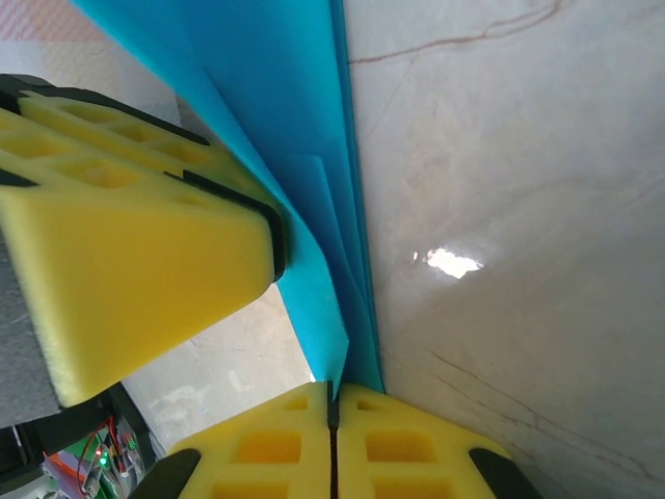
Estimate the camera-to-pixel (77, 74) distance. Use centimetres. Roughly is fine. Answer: 18 centimetres.
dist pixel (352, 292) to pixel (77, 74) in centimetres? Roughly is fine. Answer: 17 centimetres.
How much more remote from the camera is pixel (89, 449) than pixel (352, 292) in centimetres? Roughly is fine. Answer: 33 centimetres.
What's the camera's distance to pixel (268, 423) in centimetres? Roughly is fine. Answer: 7 centimetres.
